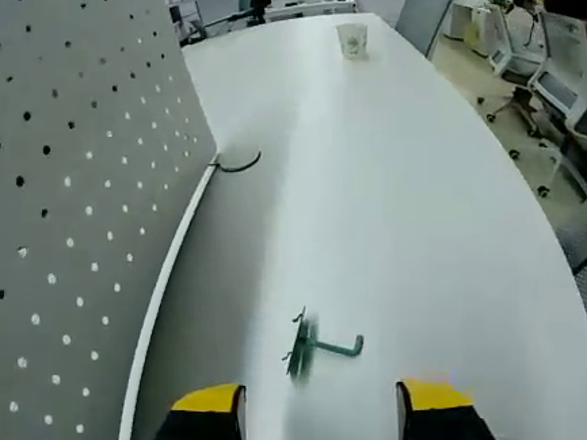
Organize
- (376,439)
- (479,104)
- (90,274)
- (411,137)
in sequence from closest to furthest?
(376,439), (90,274), (411,137), (479,104)

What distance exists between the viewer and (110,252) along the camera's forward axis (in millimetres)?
169

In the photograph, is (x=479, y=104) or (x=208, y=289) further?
(x=479, y=104)

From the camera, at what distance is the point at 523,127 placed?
1530 millimetres

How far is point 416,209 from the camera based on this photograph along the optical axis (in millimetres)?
231

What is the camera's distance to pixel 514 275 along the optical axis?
16.7 centimetres

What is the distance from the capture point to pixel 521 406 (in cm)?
10.5

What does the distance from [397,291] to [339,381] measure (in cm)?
7.3

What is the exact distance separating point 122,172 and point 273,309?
151 millimetres

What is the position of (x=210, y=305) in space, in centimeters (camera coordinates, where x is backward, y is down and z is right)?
(-20.5, 6.3, -6.4)

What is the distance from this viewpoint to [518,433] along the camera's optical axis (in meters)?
0.093

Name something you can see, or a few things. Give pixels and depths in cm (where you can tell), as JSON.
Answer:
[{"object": "pegboard", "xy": [29, 232]}, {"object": "desk", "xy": [422, 218], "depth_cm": 22.2}, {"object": "green hook", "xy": [301, 345], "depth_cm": 16.2}]

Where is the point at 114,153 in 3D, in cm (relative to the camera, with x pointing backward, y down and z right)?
(-17.5, -5.1, -13.0)

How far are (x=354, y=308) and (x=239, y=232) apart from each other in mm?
122

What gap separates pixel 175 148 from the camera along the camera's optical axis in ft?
0.836

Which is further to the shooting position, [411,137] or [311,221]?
[411,137]

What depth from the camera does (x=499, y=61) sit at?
4.534ft

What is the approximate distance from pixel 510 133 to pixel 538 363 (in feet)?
6.687
